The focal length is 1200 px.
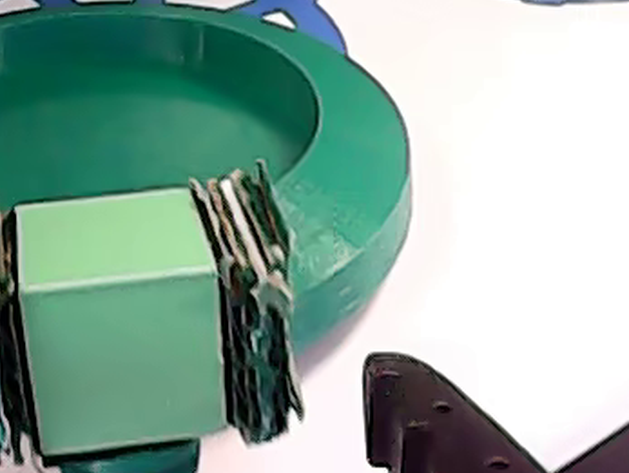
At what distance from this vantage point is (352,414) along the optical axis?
186 mm

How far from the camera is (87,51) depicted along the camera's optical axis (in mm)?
260

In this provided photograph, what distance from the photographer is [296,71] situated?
241 millimetres

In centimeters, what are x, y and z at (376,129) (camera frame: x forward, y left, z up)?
(22.2, -1.1, 2.0)

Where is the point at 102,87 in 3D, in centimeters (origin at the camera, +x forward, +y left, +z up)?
(25.7, 4.6, 3.2)

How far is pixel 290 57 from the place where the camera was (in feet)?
0.799

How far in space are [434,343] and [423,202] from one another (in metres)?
0.040

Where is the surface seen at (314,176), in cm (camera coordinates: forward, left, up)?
(20.7, 0.0, 1.0)

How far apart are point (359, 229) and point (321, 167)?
18 millimetres

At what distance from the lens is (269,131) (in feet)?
0.800

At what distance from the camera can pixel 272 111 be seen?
0.245 meters

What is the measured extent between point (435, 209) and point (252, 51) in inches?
2.14

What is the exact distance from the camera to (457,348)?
0.644 ft

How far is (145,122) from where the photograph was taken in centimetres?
24.8

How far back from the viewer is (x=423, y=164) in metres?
0.239

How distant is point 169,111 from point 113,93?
1.4 centimetres
